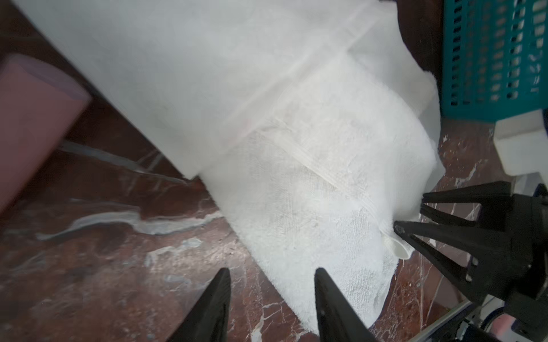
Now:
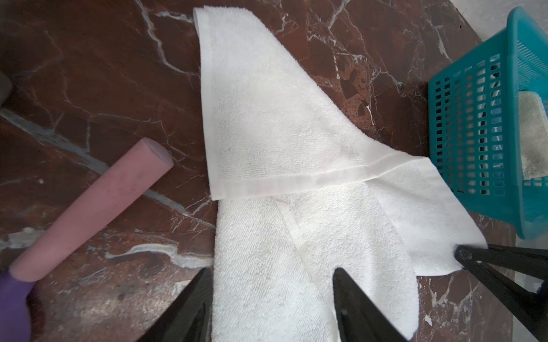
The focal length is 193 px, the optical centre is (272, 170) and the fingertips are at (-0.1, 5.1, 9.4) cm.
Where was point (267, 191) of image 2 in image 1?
[245, 128]
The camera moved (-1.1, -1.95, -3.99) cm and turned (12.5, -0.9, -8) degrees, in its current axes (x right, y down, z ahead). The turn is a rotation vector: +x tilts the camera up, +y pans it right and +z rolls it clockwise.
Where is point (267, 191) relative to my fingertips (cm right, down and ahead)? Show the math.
Same point in image 1: (245, 128)
Lens distortion: small, but non-square pixels can throw off triangulation
Depth by eye ≈ 17.5 cm
Right of the camera = (x − centre x) × depth ÷ focal length = (267 − 272) × 17.5 ÷ 193 = -0.5 cm
Down from the camera = (y − centre y) × depth ÷ focal length = (191 − 170) × 17.5 ÷ 193 = 1.9 cm
Offset = (right, down, depth) − fingertips = (-0.5, 1.9, 17.5) − (-0.1, 5.1, 9.4) = (-0.4, -3.2, 8.1) cm
Is that point where the fingertips would close? no
